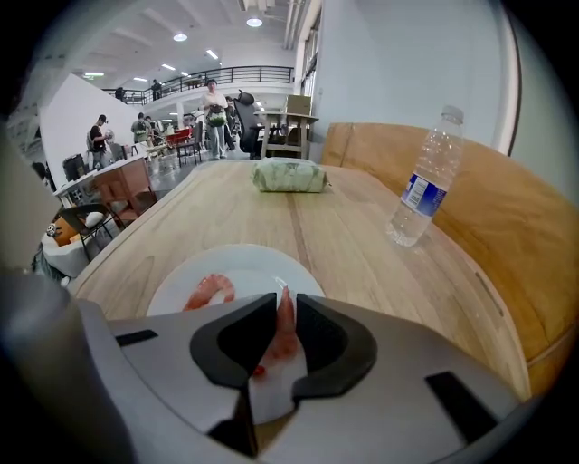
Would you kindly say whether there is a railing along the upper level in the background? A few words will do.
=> Yes, there is a railing.
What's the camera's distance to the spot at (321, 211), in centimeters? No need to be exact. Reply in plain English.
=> The depth of the spot at (321, 211) is 26 centimeters.
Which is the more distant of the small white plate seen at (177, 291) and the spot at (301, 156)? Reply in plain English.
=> In this photo, of the small white plate seen at (177, 291) and the spot at (301, 156), the more distant one is the spot at (301, 156).
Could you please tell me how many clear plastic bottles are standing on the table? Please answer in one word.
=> One
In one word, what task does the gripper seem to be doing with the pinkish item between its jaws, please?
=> Grasping
